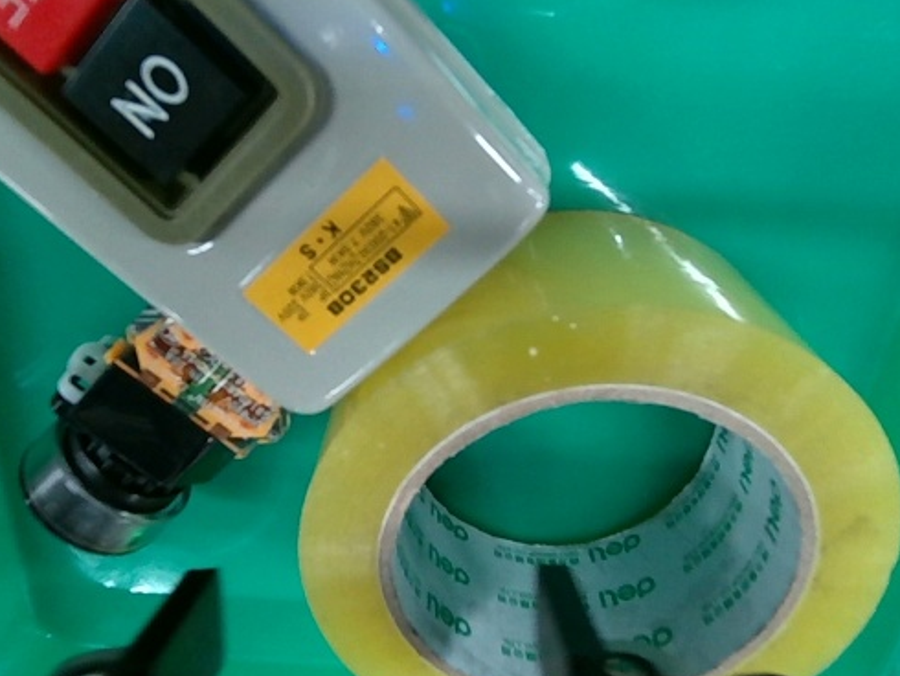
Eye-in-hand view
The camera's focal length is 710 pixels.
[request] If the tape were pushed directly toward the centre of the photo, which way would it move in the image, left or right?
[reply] Left
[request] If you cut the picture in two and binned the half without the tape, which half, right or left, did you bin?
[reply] Left
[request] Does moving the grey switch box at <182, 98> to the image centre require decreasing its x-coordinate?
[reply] No
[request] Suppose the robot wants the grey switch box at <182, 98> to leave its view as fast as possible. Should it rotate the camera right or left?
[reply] Right
